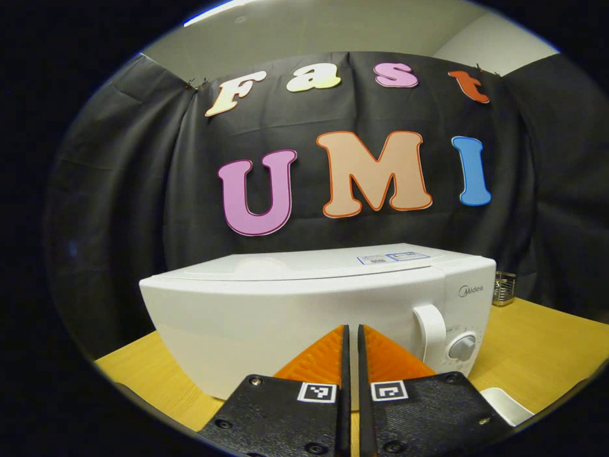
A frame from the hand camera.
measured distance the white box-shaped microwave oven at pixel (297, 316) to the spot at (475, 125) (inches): 37.1
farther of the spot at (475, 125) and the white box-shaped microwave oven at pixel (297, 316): spot at (475, 125)
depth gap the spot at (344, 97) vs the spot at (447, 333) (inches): 19.1
